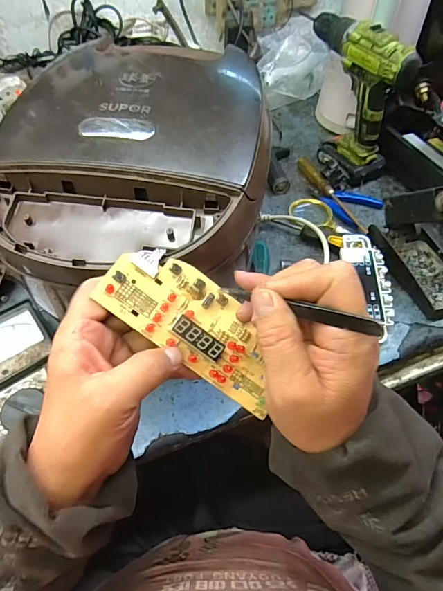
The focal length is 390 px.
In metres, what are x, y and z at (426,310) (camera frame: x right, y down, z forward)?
(0.273, 0.020, 0.519)

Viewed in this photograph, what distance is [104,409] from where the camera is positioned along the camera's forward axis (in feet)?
0.72

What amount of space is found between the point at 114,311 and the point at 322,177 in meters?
0.52

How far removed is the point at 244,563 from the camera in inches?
13.49

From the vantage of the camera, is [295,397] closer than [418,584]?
Yes

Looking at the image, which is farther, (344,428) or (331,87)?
(331,87)

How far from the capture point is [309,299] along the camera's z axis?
0.746 feet

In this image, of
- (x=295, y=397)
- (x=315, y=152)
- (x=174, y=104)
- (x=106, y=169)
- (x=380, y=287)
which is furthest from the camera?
(x=315, y=152)

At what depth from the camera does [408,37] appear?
66.1 centimetres

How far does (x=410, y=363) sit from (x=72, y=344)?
0.44 metres

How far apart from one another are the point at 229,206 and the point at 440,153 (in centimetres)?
51.8

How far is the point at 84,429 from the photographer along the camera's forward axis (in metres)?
0.22

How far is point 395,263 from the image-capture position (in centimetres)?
55.7

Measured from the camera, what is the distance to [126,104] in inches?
13.75

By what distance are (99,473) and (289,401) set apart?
12.9 cm

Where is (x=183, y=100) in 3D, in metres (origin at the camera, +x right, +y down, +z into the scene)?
(-0.034, -0.177, 0.353)

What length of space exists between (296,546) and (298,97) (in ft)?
2.70

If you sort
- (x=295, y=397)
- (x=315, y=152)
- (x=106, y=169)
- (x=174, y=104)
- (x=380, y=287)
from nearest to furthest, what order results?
1. (x=295, y=397)
2. (x=106, y=169)
3. (x=174, y=104)
4. (x=380, y=287)
5. (x=315, y=152)

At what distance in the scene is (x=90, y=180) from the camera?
1.061 feet

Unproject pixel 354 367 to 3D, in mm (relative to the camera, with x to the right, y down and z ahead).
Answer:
(74, 40, 218)

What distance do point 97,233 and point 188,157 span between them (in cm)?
9.9

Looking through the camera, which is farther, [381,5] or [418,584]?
[381,5]

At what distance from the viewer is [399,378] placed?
0.51 metres
